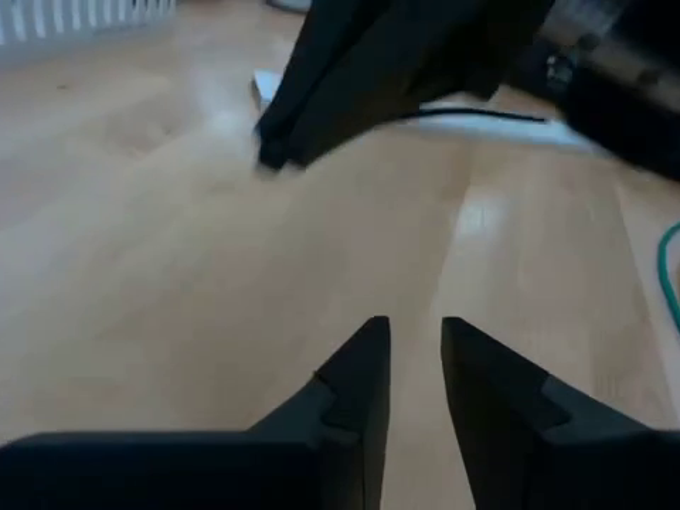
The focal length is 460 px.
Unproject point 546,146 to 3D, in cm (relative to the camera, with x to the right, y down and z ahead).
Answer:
(20.3, -10.7, 43.5)

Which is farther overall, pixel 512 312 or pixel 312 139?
pixel 512 312

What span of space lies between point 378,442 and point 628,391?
0.598ft

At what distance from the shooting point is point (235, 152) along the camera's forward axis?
0.285 m

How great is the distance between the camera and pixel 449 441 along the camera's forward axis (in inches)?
6.60

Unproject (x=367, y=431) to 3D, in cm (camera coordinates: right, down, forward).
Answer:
(0.4, 2.5, 6.5)

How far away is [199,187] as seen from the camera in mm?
248

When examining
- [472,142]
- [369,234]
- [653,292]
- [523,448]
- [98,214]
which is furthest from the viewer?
[472,142]

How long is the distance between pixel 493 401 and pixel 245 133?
0.269 meters

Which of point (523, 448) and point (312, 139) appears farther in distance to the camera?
point (312, 139)

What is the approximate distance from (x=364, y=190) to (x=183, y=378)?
16.6 cm

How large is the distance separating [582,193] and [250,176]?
280 millimetres

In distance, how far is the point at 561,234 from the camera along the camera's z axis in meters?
0.311

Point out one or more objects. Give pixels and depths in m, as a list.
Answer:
- ziptie [482,115]: 0.436 m

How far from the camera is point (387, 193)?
11.51 inches

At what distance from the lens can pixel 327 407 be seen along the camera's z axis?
6.5 cm

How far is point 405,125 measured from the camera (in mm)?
380

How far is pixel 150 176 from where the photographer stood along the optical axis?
9.64 inches
